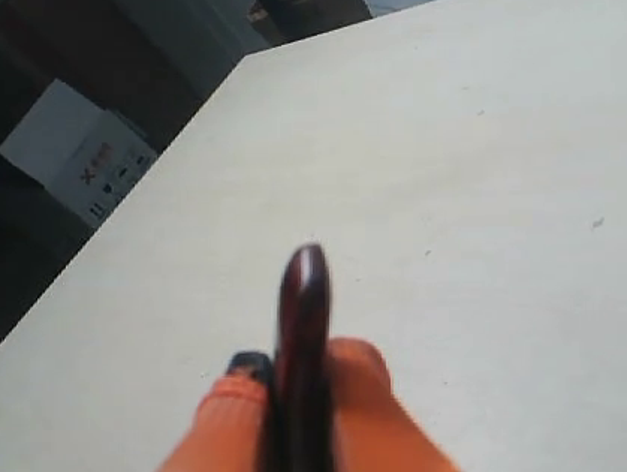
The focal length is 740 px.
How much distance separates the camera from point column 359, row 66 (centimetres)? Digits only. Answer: 58.9
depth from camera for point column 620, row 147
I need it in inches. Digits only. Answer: 13.5
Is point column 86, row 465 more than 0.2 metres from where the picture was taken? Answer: Yep.
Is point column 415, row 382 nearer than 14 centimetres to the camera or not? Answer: Nope.
